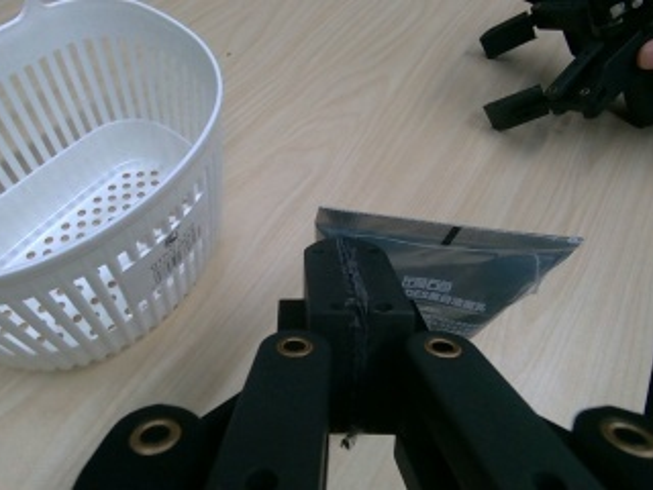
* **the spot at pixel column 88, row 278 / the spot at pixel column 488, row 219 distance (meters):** 0.242
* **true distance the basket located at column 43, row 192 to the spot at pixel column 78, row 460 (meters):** 0.140
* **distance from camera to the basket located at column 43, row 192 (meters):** 0.235
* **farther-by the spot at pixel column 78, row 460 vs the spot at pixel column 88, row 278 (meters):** 0.040
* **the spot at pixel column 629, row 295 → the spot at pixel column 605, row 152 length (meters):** 0.129
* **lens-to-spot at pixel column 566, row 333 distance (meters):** 0.259
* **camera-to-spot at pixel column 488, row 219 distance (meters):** 0.298
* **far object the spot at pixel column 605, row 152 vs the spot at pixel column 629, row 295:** spot at pixel column 605, row 152
